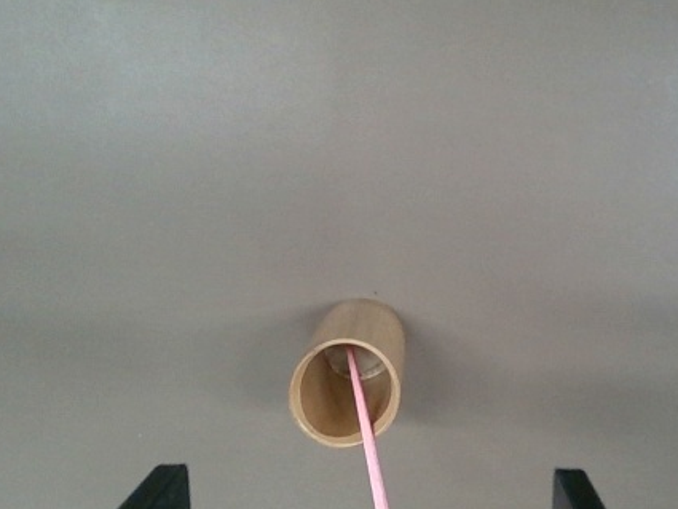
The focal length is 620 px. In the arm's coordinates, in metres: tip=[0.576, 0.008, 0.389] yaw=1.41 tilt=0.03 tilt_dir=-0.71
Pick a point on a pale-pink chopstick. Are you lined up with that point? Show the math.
Pale-pink chopstick: at (377, 485)
Where the gripper would land: (408, 262)
Offset right in the picture ≈ -0.018 m
Offset up in the picture ≈ -0.118 m
Picture right, in the arm's axes = (cos(yaw), sin(yaw)) = (cos(1.41), sin(1.41)) = (0.160, 0.987)
Picture up, in the arm's axes = (-sin(yaw), cos(yaw)) = (-0.987, 0.160)
Move = offset right × picture right + offset up × picture up = -0.018 × (0.160, 0.987) + (-0.118) × (-0.987, 0.160) = (0.114, -0.037) m
Goal = tip + move = (0.576, 0.008) + (0.114, -0.037) = (0.690, -0.029) m
Distance to move = √(0.114² + (-0.037)²) = 0.120 m
Lined up (within 0.02 m)? 0.120 ≥ 0.02, so no
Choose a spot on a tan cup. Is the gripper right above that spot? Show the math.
Tan cup: at (362, 324)
Where the gripper would land: (408, 262)
Offset right in the picture ≈ -0.035 m
Offset up in the picture ≈ -0.036 m
Picture right, in the arm's axes = (cos(yaw), sin(yaw)) = (cos(1.41), sin(1.41)) = (0.160, 0.987)
Picture up, in the arm's axes = (-sin(yaw), cos(yaw)) = (-0.987, 0.160)
Move = offset right × picture right + offset up × picture up = -0.035 × (0.160, 0.987) + (-0.036) × (-0.987, 0.160) = (0.030, -0.040) m
Goal = tip + move = (0.576, 0.008) + (0.030, -0.040) = (0.606, -0.032) m
Distance to move = √(0.030² + (-0.040)²) = 0.050 m
Lined up (within 0.02 m)? 0.050 ≥ 0.02, so no
